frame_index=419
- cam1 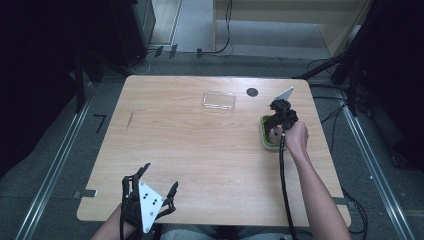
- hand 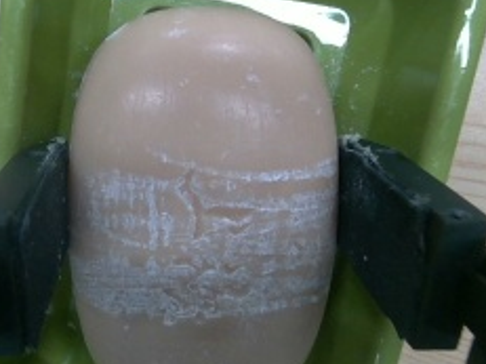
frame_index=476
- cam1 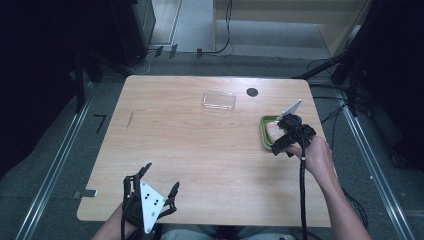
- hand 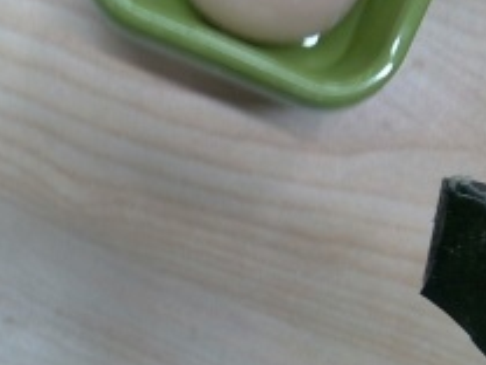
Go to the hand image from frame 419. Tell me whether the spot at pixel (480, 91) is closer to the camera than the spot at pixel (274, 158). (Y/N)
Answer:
N.
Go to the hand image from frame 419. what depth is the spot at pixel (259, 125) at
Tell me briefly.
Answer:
About 7.7 centimeters from the camera.
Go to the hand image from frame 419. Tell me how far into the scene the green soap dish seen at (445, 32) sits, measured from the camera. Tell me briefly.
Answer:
Depth: 9.4 centimeters.
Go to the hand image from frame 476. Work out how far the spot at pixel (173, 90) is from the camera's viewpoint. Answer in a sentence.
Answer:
That's 16.9 centimeters.
